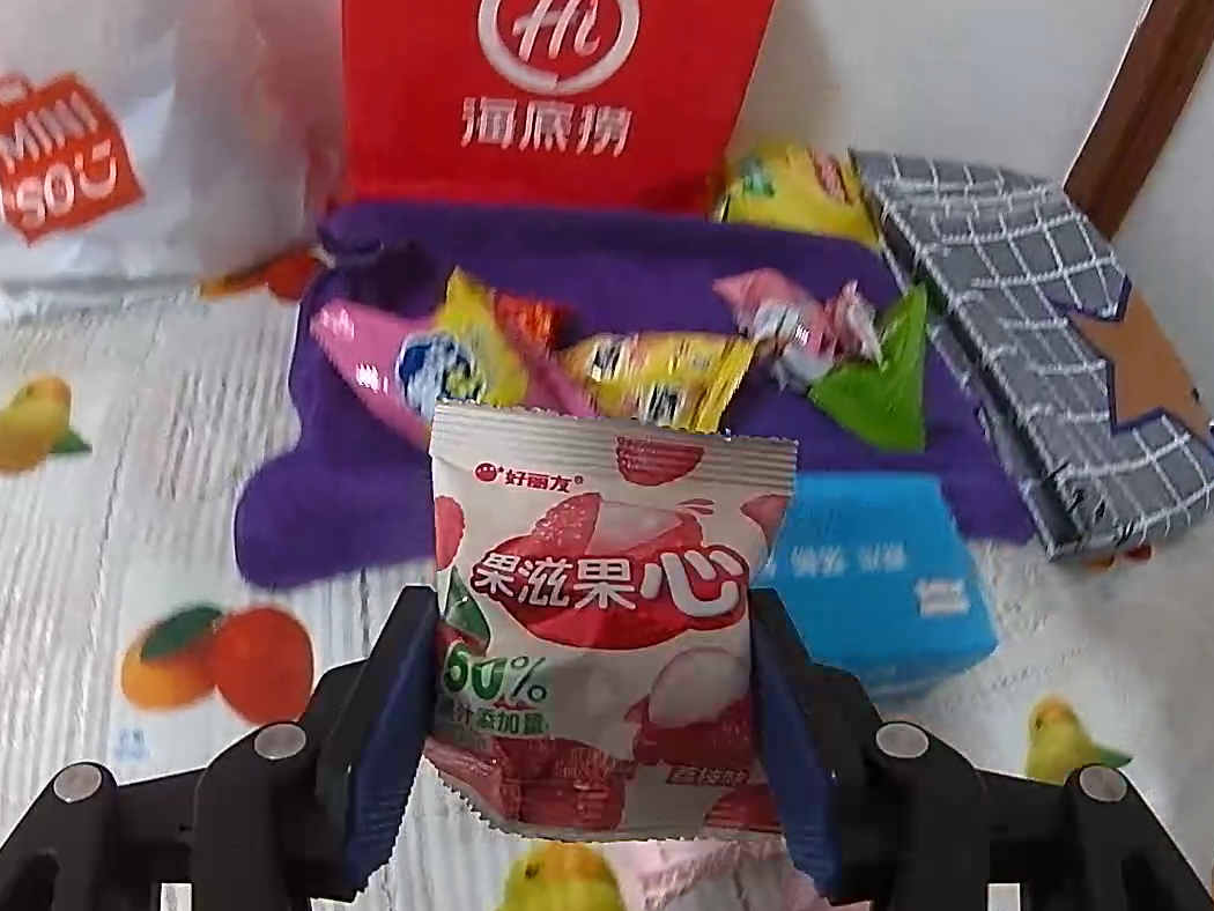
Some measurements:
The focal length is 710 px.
### Which way, left or right in the camera view, would the red-and-white strawberry packet at 598,552 need to slide to close the horizontal gap with the blue tissue pack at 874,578?
right

### Would the red-and-white strawberry packet at 598,552 need a longer hook than the blue tissue pack to pull it in to the camera?
no

### To crop the red-and-white strawberry packet at 598,552 out of this picture while leaving the blue tissue pack in, which edge, left or right, should the crop come from?
left

